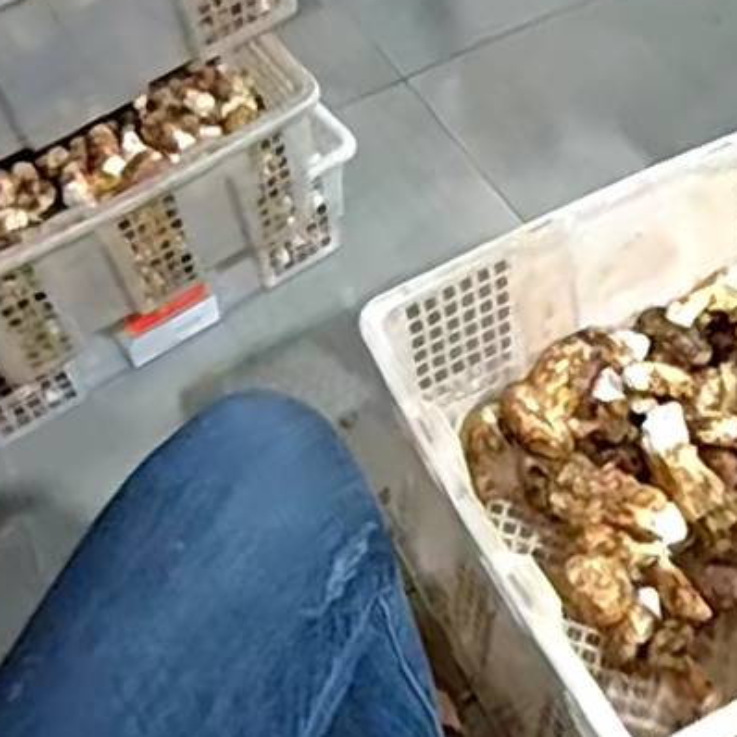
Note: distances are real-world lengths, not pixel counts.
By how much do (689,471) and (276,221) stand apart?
0.432 metres

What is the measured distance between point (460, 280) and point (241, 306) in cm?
43.8

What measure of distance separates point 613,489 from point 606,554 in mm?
45

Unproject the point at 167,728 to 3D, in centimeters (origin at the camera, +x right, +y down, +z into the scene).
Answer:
(-8.4, 15.0, 50.1)

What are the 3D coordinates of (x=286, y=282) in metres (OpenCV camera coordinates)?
(-0.088, -0.094, 1.183)

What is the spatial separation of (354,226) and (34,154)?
40.3cm

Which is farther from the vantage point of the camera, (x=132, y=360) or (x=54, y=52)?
(x=132, y=360)

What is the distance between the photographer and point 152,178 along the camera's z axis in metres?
0.862

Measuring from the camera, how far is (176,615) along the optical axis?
51.1cm

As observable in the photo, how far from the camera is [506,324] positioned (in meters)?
0.846

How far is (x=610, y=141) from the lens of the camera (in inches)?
46.18

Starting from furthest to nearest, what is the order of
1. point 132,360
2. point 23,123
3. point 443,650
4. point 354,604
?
point 132,360 > point 443,650 > point 23,123 > point 354,604

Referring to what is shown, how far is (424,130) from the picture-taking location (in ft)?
4.124

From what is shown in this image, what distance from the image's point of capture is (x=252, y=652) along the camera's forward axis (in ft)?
1.704

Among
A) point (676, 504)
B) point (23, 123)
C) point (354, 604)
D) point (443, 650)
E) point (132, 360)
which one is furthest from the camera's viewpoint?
point (132, 360)

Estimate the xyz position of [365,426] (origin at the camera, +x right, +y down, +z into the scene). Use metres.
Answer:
(-0.001, 0.055, 1.100)

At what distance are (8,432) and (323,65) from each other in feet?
1.892

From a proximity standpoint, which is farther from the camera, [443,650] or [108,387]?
[108,387]

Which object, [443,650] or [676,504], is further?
[443,650]

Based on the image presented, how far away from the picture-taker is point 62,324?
935 millimetres

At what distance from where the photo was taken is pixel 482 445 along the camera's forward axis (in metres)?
0.842

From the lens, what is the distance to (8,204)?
2.982 feet

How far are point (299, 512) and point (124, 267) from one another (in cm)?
44.4
